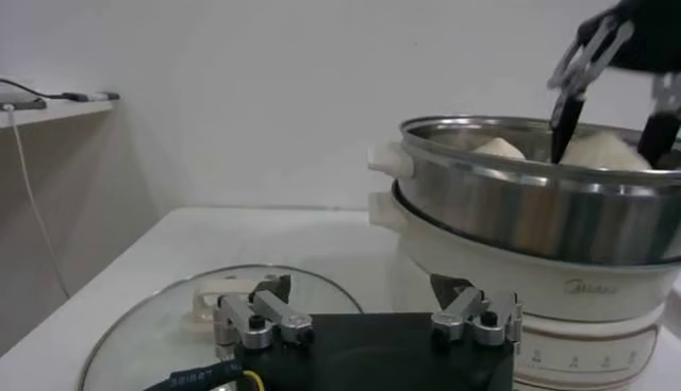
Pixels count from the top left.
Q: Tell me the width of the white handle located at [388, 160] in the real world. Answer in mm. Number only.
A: 45
